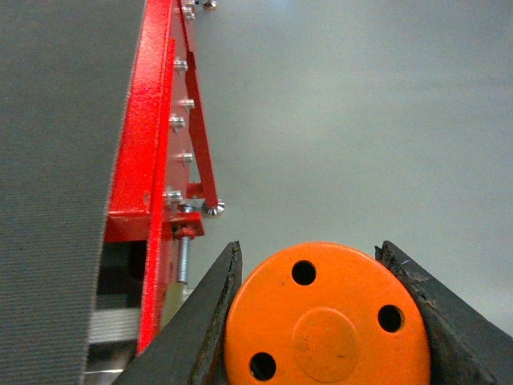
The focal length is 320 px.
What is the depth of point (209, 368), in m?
0.071
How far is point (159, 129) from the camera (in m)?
0.281
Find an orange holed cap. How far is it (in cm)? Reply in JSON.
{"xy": [321, 314], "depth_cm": 7.3}
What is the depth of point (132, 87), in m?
0.307
